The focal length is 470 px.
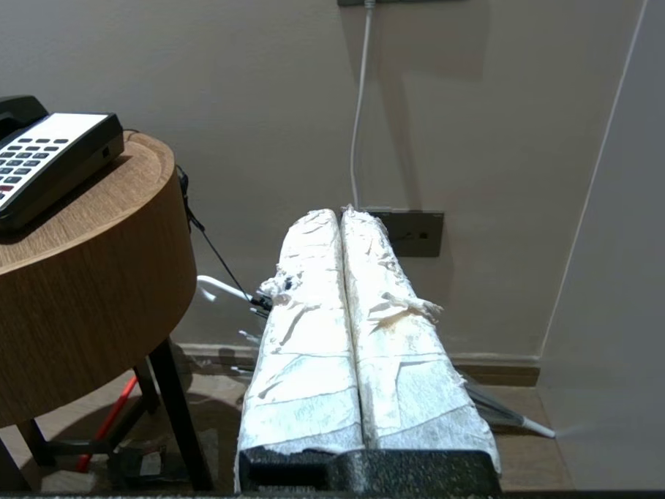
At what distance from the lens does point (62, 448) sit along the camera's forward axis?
87.5 cm

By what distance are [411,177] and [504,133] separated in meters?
0.150

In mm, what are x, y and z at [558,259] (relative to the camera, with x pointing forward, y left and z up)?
(854, -392, -18)

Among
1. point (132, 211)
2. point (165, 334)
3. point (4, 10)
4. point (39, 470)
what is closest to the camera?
point (132, 211)

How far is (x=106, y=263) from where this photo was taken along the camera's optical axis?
1.355ft

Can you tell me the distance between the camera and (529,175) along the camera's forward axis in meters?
0.763

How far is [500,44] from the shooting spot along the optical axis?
2.151 feet

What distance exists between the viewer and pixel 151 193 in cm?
46.8

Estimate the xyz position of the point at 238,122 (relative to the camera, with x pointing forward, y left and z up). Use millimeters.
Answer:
(735, 150, 199)

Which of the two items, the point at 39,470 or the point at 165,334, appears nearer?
the point at 165,334

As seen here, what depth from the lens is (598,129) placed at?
2.342ft

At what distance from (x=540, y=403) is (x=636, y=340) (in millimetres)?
402

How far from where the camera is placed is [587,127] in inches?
28.09

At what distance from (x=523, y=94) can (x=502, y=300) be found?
0.391 m

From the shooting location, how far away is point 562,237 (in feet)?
2.714

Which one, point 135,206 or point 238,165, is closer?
point 135,206

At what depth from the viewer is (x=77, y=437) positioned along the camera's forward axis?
93.5 centimetres

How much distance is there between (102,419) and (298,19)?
2.866ft

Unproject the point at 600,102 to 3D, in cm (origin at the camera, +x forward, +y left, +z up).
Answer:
(69.2, -37.6, 20.6)

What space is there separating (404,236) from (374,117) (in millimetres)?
221

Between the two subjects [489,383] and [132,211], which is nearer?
[132,211]

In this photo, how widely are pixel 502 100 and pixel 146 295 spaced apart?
0.555 metres

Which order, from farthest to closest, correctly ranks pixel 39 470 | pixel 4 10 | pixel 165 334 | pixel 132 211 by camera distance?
1. pixel 39 470
2. pixel 4 10
3. pixel 165 334
4. pixel 132 211
